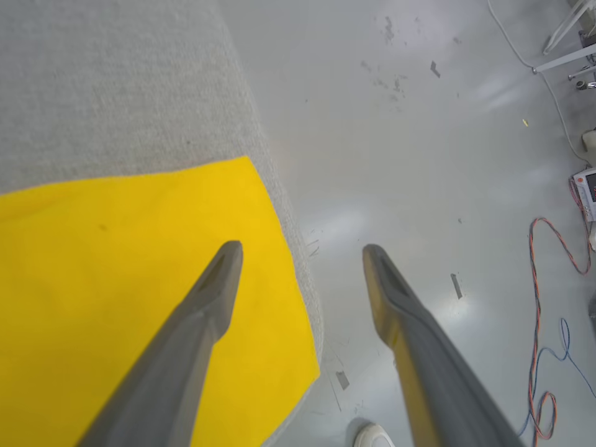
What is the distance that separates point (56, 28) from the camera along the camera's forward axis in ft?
0.489

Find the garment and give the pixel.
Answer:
(78, 280)

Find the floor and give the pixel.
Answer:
(421, 154)

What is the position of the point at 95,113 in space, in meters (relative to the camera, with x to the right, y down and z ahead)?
(-0.101, -0.055, 0.149)

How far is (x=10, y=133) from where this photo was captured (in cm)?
12.9

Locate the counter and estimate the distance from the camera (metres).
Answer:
(47, 81), 0.142 metres

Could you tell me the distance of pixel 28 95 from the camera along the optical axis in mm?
136

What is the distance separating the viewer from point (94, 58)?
0.155 meters

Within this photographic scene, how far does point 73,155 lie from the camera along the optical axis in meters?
0.140

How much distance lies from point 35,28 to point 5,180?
82 mm

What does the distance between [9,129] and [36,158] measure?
0.017 metres

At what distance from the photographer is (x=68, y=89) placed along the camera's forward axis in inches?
5.72

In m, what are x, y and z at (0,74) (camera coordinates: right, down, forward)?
(-0.136, -0.068, 0.131)

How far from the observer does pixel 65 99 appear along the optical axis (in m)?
0.144

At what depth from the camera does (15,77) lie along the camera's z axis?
0.134 meters
